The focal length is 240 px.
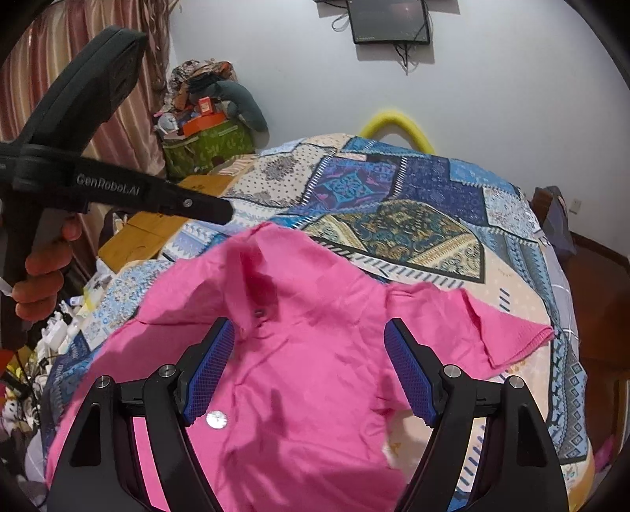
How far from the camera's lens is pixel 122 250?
575 millimetres

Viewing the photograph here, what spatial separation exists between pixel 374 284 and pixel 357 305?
25 mm

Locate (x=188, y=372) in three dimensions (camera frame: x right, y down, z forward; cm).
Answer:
(-3.8, 3.6, 6.6)

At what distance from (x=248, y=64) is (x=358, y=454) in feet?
6.081

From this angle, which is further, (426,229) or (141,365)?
(426,229)

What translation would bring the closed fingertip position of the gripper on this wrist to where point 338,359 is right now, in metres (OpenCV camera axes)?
(0.025, 0.047, 0.066)

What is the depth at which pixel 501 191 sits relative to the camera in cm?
40.6

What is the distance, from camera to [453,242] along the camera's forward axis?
266 millimetres

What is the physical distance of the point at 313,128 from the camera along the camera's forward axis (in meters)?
1.373

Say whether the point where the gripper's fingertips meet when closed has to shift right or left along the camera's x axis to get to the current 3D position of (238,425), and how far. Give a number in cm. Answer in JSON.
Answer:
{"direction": "left", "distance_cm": 5.3}

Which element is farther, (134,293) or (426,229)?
(134,293)

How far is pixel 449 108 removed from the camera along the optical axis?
912 mm

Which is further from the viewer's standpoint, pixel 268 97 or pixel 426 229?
pixel 268 97

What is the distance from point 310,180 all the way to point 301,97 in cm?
107.1

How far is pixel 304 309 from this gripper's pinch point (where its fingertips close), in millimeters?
97

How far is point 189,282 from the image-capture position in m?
0.278

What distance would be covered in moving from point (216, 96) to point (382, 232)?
5.008 ft

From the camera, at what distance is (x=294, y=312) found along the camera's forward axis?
0.751 feet

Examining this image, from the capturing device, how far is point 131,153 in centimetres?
123.9

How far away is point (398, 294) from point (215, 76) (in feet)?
5.613

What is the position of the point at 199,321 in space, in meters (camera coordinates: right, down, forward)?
(-0.108, 0.060, 0.223)

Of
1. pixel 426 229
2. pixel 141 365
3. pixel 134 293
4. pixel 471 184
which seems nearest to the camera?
pixel 141 365

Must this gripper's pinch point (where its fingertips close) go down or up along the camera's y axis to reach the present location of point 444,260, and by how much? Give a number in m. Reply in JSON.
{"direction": "up", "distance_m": 0.038}

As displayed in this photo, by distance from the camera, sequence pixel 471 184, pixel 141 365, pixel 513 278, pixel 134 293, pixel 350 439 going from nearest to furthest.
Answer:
pixel 350 439 < pixel 141 365 < pixel 513 278 < pixel 134 293 < pixel 471 184

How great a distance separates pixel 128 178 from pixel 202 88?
1693mm

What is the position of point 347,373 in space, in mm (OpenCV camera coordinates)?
(33, 94, 187)

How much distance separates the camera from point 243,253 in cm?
29.3
